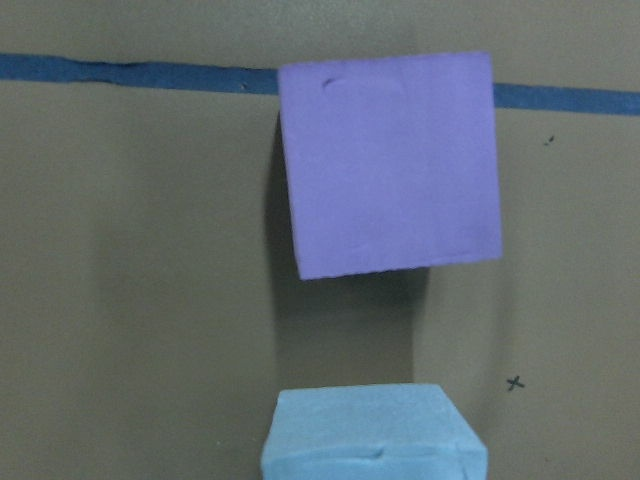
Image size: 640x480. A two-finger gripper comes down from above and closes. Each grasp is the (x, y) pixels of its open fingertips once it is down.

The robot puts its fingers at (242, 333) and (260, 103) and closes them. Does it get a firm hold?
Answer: No

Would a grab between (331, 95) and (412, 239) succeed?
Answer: No

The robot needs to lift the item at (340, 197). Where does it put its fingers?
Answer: [[309, 50], [431, 279]]

